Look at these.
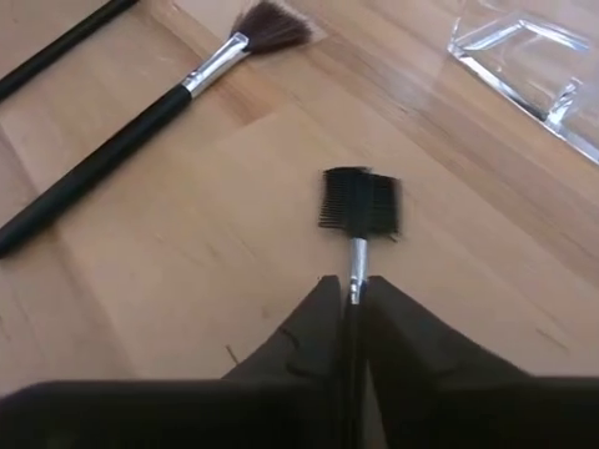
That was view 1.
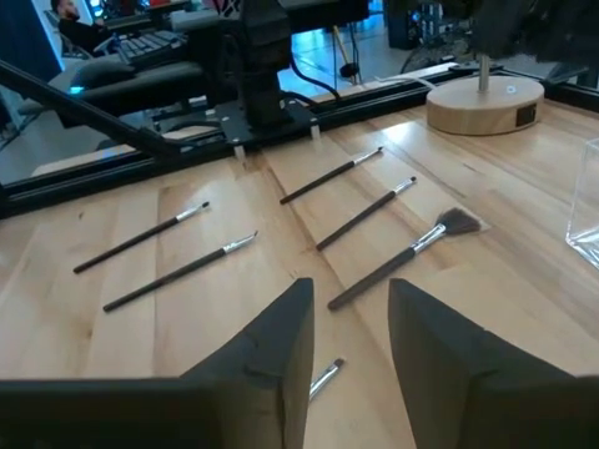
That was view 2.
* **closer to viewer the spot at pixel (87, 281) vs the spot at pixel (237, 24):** spot at pixel (87, 281)
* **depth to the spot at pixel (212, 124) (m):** 0.632
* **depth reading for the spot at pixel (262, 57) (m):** 0.492
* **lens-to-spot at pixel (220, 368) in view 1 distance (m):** 0.108
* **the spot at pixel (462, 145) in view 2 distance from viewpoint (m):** 0.457
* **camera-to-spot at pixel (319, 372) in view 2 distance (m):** 0.237
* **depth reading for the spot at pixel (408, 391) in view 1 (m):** 0.071
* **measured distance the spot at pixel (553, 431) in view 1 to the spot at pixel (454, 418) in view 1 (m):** 0.020
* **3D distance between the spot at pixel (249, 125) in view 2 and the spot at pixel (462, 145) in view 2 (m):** 0.279
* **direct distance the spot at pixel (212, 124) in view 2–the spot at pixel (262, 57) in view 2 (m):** 0.172
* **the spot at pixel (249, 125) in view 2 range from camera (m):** 0.558
